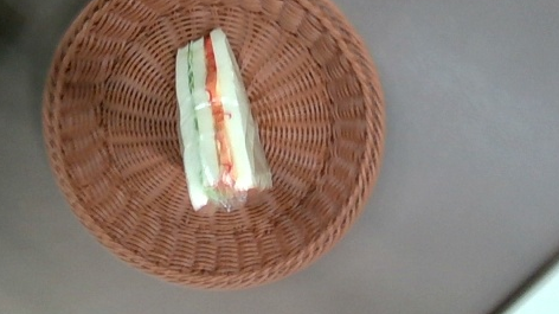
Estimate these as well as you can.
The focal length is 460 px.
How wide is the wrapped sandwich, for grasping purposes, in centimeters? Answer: 5.7cm
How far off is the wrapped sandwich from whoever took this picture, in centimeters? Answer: 33.7cm
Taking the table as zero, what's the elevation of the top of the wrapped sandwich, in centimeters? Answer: 12.7cm
